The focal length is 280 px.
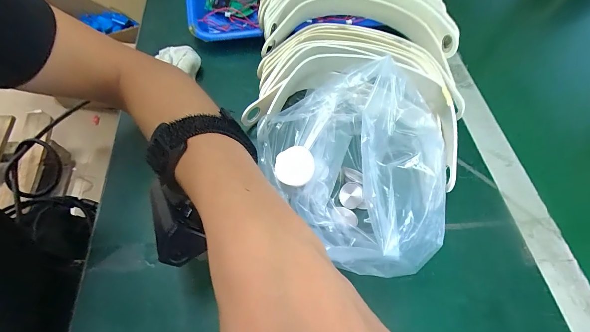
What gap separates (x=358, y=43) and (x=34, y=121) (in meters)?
1.20

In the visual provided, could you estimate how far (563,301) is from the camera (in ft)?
0.78

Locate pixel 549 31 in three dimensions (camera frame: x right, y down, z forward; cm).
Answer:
(71.3, -37.6, 78.1)

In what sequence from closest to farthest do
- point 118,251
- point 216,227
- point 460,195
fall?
point 216,227 < point 118,251 < point 460,195

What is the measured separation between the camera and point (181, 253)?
0.613 ft

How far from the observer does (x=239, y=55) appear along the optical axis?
1.189 feet

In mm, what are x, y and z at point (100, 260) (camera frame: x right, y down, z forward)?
(-168, 81, 241)

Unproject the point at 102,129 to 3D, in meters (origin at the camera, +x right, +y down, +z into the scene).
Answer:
(-0.815, -0.155, 1.182)

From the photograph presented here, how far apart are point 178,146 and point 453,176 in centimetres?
23.9

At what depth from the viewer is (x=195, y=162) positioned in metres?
0.16

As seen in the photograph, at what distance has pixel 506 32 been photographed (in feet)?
2.60

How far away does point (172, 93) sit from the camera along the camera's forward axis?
210mm

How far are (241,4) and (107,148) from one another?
105.6 cm

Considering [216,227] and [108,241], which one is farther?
[108,241]

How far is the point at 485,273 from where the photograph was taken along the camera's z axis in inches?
9.63

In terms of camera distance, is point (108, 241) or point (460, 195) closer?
point (108, 241)

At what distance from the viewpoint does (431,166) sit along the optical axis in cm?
20.1

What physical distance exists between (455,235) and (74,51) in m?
0.35

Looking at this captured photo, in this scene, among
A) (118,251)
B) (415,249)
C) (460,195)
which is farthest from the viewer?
(460,195)

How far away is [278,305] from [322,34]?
327 mm

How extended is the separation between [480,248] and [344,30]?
0.29 metres

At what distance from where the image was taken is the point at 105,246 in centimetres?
24.6

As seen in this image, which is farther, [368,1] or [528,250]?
[368,1]
